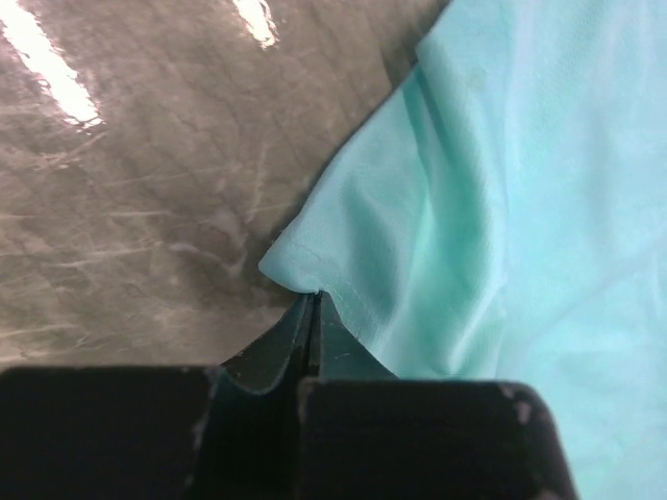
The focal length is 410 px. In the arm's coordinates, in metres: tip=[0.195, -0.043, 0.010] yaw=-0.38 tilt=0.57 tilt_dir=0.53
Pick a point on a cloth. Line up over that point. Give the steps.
Cloth: at (483, 233)
Spot straight below the gripper: (312, 295)
Error right in the picture: about 0.061 m
Error up in the picture: about 0.022 m
Picture right, in the arm's axes = (cos(yaw), sin(yaw)) = (cos(-0.38), sin(-0.38)) = (0.929, -0.371)
Picture up, in the arm's axes = (-sin(yaw), cos(yaw)) = (0.371, 0.929)
Move = error right * picture right + error up * picture up = 0.061 * (0.929, -0.371) + 0.022 * (0.371, 0.929) = (0.065, -0.002) m
Target = tip + move = (0.195, -0.043) + (0.065, -0.002) = (0.260, -0.045) m
Distance to move = sqrt(0.065^2 + (-0.002)^2) = 0.065 m
Lined up before moving (within 0.02 m)? 0.065 >= 0.02, so no
